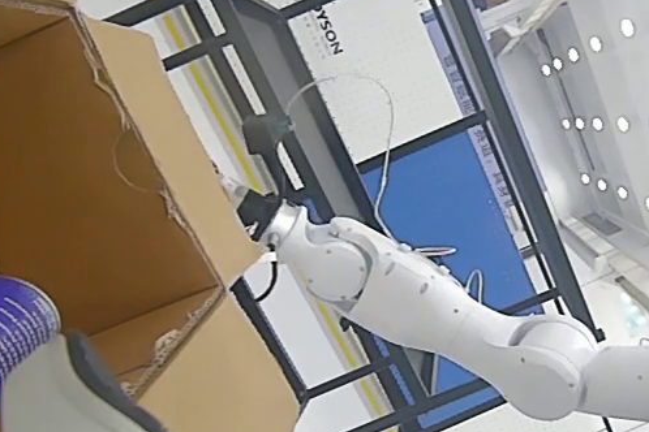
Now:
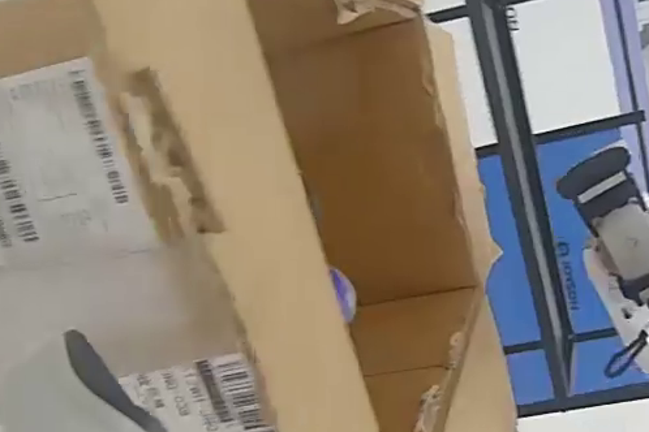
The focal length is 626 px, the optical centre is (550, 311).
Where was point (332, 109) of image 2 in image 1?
[8, 129]
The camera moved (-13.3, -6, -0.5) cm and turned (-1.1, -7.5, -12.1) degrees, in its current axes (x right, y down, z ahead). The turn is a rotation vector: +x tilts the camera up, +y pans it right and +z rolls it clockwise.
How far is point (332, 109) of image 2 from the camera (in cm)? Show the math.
In image 1: (8, 129)
Lens distortion: too large to triangulate
Depth by eye ≈ 49.2 cm
